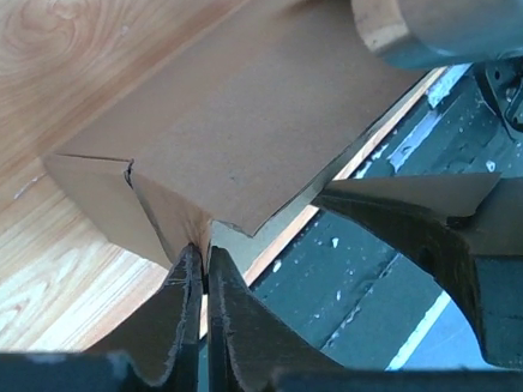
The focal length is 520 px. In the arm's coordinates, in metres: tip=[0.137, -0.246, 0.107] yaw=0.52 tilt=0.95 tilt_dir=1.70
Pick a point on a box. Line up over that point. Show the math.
Box: at (209, 155)
Where the gripper would land: (140, 236)
Error right in the image: about -0.004 m
Error up in the image: about 0.029 m
Image right, in the arm's axes = (cos(yaw), sin(yaw)) = (cos(0.52), sin(0.52)) = (0.868, 0.497)
Image up, in the arm's axes = (-sin(yaw), cos(yaw)) = (-0.497, 0.868)
Move = error right * image right + error up * image up = -0.004 * (0.868, 0.497) + 0.029 * (-0.497, 0.868) = (-0.018, 0.023) m
New position = tip + move = (0.137, -0.246) + (-0.018, 0.023) = (0.119, -0.223) m
Length of the move = sqrt((-0.018)^2 + 0.023^2) = 0.029 m
Lined up already (within 0.02 m)? 0.029 >= 0.02, so no
